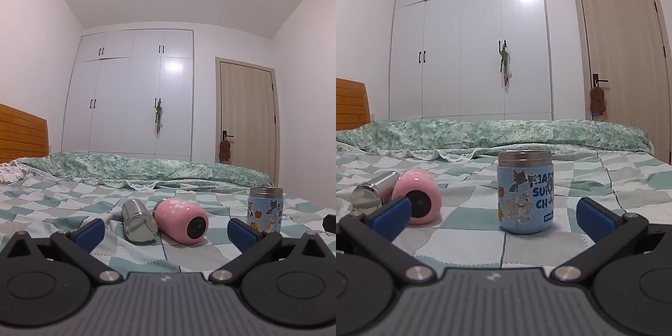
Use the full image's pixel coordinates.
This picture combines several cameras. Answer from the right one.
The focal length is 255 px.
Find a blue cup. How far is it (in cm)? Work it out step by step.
Position in the image: (525, 192)
Endpoints: (497, 192), (553, 191)
Apparent size = √((553 - 497)² + (192 - 191)²) = 56 px
True size ≈ 7.9 cm
Distance = focal length × true size / apparent size = 255 × 7.9 / 56 = 36.0 cm
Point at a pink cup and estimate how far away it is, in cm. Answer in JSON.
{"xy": [418, 199], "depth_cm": 37.6}
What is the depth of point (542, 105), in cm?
229.3
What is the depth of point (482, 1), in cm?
236.8
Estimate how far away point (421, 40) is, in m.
2.551
